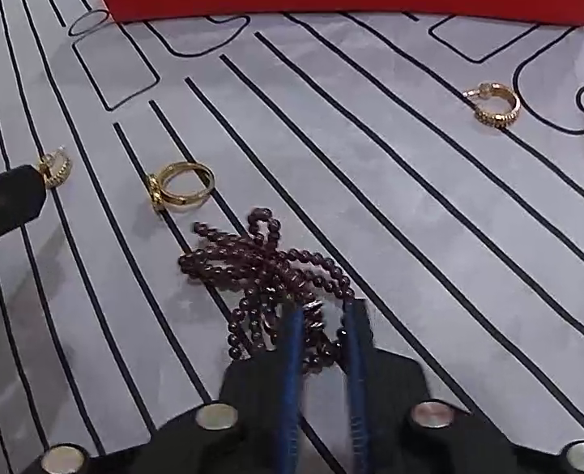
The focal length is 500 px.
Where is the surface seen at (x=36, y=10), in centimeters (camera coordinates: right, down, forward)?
(-17.9, -15.1, 28.9)

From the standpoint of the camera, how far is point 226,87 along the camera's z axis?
0.200m

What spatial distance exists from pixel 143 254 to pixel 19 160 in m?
0.096

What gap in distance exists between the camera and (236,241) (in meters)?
0.158

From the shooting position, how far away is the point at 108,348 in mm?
151

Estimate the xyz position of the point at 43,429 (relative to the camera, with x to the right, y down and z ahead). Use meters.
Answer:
(-0.080, 0.063, 0.139)

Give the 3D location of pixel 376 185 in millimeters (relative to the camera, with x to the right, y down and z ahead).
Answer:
(27, -16, 161)

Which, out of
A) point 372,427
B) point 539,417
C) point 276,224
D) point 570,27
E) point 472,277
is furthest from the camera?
point 570,27

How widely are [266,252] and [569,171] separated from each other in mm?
103

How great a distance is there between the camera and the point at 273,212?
0.164m

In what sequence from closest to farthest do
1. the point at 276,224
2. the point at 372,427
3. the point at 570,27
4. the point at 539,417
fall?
1. the point at 372,427
2. the point at 539,417
3. the point at 276,224
4. the point at 570,27

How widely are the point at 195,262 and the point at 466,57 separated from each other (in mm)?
129

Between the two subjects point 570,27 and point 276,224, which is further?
point 570,27

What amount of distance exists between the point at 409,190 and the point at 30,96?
0.201 m

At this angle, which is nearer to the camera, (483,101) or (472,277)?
(472,277)

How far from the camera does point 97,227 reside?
178 mm

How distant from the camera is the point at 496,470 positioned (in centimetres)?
6.3

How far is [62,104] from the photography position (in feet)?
0.726

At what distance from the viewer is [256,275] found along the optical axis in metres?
0.149

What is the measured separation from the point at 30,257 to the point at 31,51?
155 millimetres

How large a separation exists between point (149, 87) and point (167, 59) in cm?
1.8

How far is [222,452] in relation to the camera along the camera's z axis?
0.246ft

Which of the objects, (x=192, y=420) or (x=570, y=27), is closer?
(x=192, y=420)
